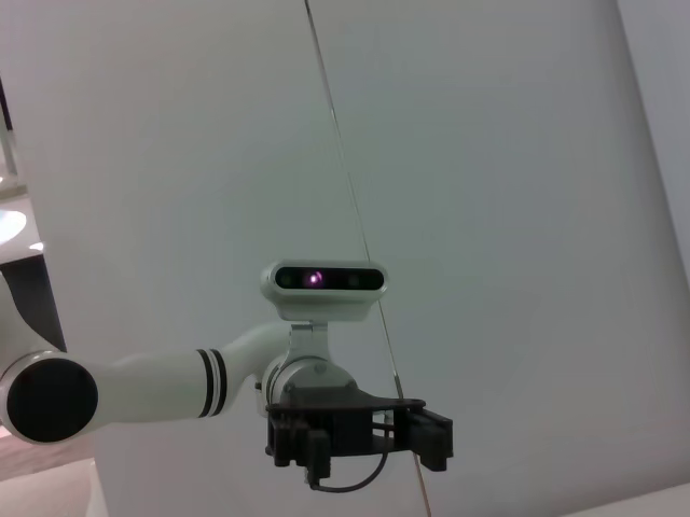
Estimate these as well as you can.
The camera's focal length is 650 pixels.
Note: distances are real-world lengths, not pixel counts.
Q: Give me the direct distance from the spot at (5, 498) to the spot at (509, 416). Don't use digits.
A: three hundred four centimetres
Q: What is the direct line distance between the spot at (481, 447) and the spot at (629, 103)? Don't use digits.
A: forty-five centimetres
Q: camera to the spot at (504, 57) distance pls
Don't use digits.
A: seventy-eight centimetres
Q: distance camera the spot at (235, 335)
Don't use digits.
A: seventy-seven centimetres
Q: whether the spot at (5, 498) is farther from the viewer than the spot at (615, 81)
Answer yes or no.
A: yes
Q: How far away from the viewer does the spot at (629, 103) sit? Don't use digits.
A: seventy-nine centimetres
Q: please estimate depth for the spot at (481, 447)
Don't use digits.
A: seventy-eight centimetres
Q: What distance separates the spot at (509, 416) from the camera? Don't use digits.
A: seventy-nine centimetres
